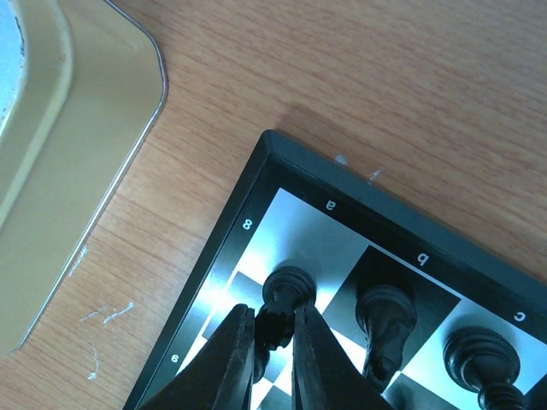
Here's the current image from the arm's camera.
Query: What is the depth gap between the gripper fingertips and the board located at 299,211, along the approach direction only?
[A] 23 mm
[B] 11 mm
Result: A
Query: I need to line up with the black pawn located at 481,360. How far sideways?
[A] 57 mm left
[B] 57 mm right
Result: B
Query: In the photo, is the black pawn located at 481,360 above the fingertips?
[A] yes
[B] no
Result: B
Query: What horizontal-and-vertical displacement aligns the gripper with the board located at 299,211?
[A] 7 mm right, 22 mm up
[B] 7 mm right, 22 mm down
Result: A
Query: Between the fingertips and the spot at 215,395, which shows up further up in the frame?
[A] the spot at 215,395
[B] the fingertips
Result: B
